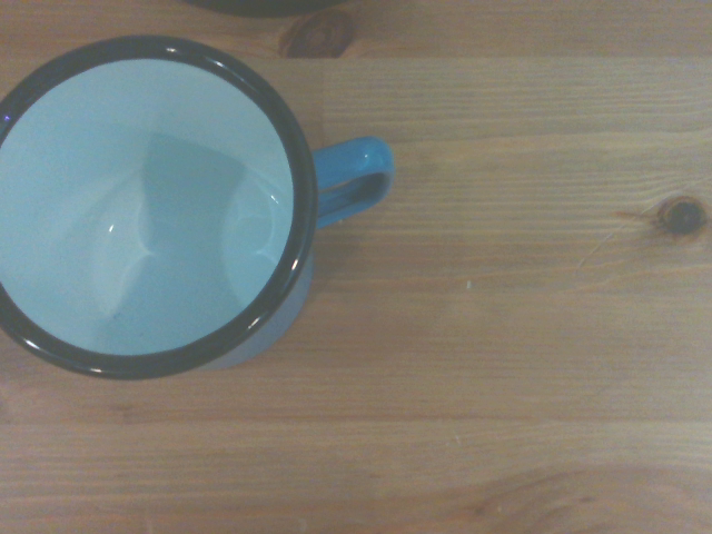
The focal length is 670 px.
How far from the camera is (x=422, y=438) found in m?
0.24

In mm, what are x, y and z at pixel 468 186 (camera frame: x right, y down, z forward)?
(43, -33, 252)

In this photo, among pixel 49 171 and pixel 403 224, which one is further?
pixel 403 224

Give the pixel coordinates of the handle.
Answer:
(353, 181)

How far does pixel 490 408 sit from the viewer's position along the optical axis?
23.8 centimetres

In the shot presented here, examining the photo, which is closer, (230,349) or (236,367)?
(230,349)

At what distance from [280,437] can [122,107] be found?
120 mm

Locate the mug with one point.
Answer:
(145, 211)

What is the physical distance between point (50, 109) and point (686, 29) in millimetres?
231

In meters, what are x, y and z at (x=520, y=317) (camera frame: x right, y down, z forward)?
(0.060, 0.015, 0.243)

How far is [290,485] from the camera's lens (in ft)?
0.77

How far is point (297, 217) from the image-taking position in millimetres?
168

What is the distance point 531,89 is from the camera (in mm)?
259

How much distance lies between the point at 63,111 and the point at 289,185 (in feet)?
0.22

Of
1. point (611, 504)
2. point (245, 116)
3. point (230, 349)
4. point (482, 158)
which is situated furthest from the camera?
point (482, 158)

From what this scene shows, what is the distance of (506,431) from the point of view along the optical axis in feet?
0.78

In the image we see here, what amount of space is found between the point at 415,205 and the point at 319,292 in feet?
0.16

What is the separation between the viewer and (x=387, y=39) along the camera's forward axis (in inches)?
10.33

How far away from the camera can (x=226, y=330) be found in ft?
0.53
